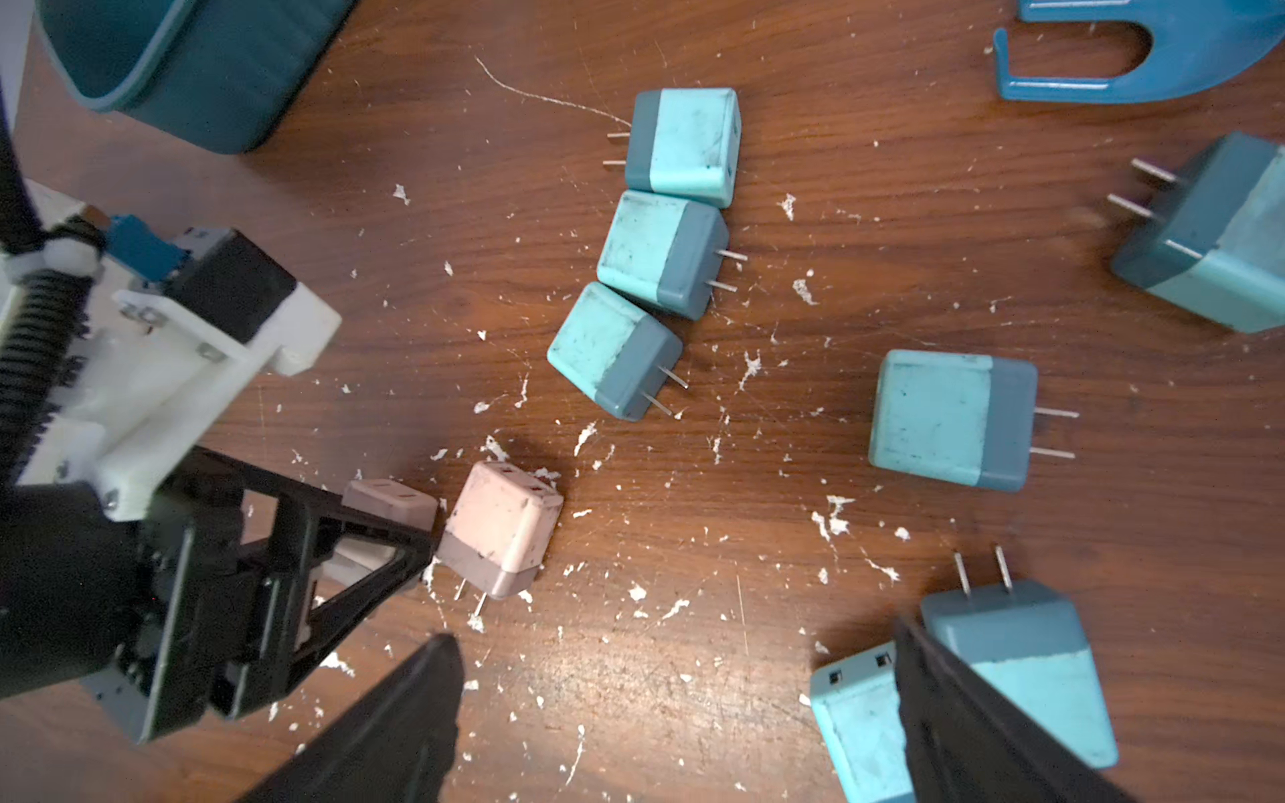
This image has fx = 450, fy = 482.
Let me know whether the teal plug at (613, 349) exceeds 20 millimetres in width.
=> Yes
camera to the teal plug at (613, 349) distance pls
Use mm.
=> 191
